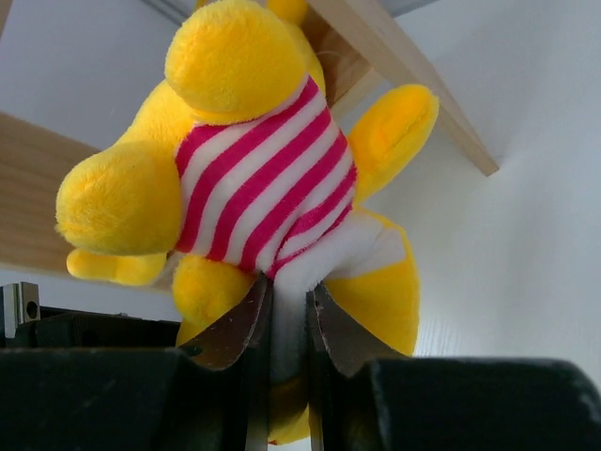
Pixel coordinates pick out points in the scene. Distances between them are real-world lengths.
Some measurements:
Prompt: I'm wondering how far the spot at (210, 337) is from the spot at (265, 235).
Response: Around 47 millimeters, point to point.

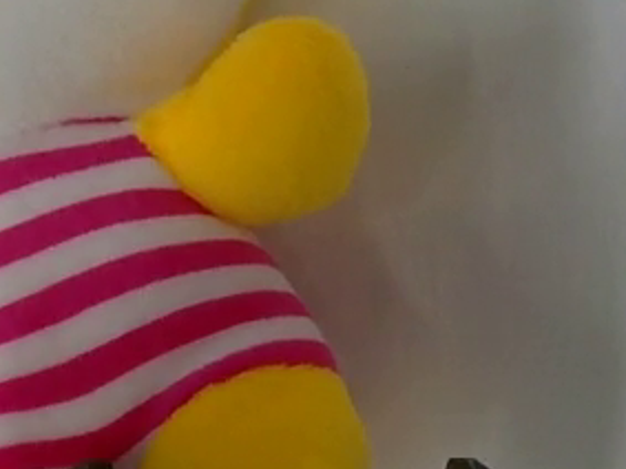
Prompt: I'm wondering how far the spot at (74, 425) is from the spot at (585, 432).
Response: Around 104 millimeters, point to point.

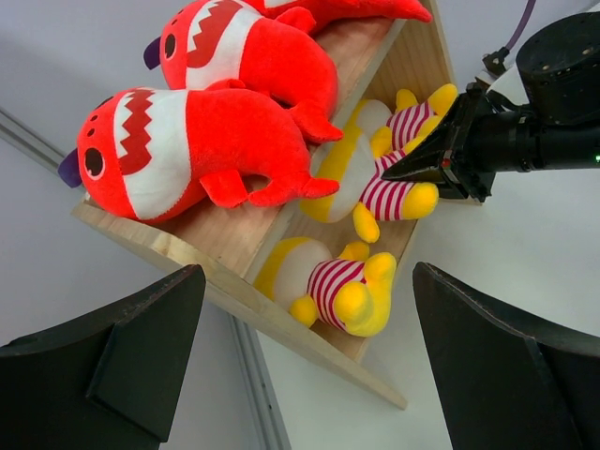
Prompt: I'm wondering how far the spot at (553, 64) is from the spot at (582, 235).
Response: Around 428 millimeters, point to point.

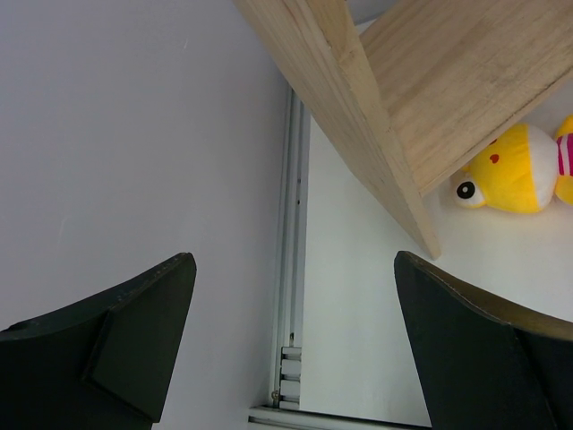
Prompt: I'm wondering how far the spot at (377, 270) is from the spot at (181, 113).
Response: Around 357 millimeters, point to point.

